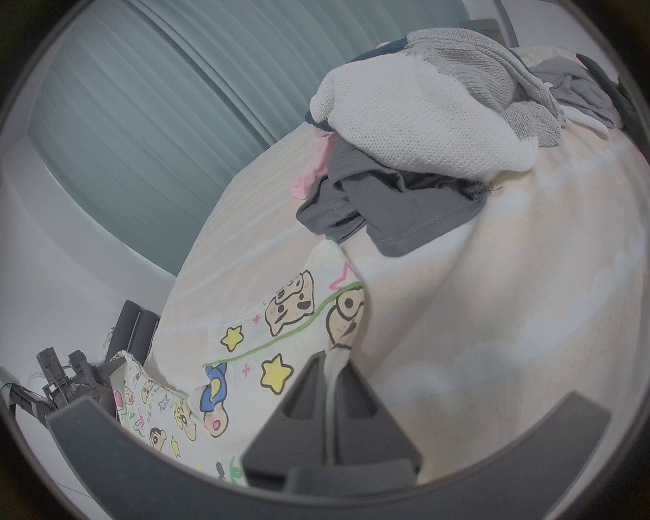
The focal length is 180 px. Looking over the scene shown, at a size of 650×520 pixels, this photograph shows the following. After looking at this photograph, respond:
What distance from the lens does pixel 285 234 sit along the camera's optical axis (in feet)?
0.60

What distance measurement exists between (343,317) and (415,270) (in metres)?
0.05

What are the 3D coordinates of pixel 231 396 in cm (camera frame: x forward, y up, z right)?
(9.6, -9.7, -6.7)

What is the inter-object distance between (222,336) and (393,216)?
165mm

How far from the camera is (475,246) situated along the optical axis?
0.246ft

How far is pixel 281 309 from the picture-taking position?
0.382 ft

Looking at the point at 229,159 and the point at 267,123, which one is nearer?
the point at 267,123

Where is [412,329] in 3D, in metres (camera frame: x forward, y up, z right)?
(0.074, -0.032, 0.041)

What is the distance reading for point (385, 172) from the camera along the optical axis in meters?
0.10

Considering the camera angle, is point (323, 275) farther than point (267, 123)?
No

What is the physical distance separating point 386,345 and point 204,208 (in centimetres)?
148.0

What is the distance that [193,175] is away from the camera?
36.96 inches

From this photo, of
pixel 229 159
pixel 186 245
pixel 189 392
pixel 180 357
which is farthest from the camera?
pixel 186 245

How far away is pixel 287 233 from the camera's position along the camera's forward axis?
183 millimetres

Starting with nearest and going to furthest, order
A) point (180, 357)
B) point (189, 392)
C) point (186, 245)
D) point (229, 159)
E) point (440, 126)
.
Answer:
point (440, 126) < point (189, 392) < point (180, 357) < point (229, 159) < point (186, 245)

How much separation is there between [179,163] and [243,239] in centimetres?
119.6

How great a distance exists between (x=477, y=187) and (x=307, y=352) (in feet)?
0.48

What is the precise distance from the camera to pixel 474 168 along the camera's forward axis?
2.91 inches

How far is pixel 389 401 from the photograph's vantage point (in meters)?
0.06

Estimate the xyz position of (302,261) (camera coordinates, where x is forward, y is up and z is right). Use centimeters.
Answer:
(14.5, -0.1, -1.8)

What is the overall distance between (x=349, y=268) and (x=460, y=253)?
63mm

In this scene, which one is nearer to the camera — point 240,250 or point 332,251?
point 332,251

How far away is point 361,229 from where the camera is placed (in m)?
0.13
